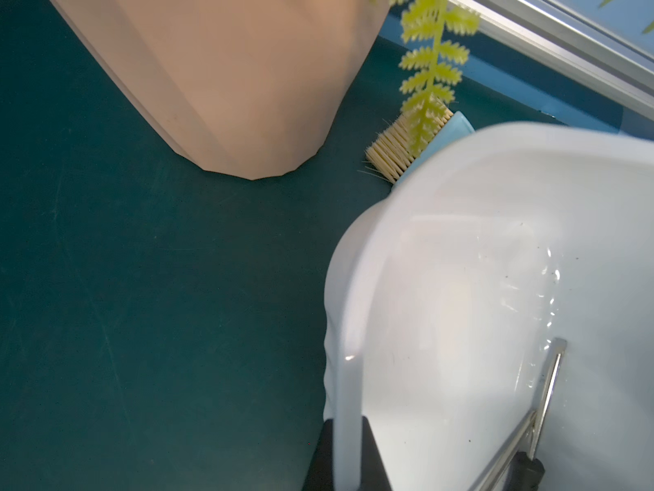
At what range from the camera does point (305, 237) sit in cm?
21.8

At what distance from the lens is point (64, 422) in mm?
166

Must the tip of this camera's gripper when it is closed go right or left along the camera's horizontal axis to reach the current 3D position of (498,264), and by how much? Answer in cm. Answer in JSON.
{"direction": "right", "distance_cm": 8.4}

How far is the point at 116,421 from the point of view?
17.0 centimetres

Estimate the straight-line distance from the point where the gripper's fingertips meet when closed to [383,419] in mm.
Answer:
72

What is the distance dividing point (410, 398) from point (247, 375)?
4.20 inches

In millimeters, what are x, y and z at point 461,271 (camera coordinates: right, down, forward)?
(71, 13, 138)

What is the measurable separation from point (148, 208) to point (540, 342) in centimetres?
27.1

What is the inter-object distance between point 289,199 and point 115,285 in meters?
0.13

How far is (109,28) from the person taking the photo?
115 mm

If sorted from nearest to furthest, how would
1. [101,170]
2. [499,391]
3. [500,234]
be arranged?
1. [500,234]
2. [499,391]
3. [101,170]

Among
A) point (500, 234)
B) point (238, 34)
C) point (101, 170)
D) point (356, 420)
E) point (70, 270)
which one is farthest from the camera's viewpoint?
point (101, 170)

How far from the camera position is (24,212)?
19.4 cm

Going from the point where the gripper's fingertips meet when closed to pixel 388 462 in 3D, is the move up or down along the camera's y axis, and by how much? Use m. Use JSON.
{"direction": "down", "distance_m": 0.063}

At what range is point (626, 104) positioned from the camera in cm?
25.2

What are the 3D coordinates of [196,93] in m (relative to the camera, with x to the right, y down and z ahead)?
(-0.061, -0.067, 0.137)

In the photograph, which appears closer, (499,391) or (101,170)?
(499,391)

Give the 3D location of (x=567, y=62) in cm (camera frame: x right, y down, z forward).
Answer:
(22.2, -15.8, 24.4)

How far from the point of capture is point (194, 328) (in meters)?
0.19

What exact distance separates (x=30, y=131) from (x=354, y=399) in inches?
10.87

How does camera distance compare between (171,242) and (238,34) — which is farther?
(171,242)

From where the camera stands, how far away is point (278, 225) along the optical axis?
0.22m

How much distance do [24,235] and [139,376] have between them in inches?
4.46

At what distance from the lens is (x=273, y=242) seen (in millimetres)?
213

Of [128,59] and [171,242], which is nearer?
[128,59]

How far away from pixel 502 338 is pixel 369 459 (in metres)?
0.12

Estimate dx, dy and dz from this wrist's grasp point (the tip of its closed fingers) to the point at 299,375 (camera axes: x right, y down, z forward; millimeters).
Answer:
(-26, 31, 98)
